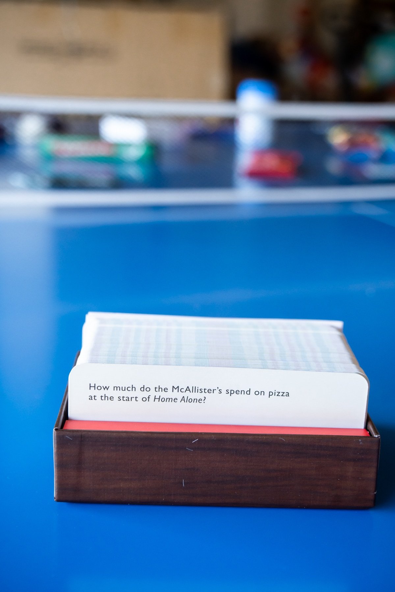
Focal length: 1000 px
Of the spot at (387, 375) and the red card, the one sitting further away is the spot at (387, 375).
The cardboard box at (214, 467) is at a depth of 301 millimeters.
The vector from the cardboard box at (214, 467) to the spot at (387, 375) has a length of 153 millimeters.
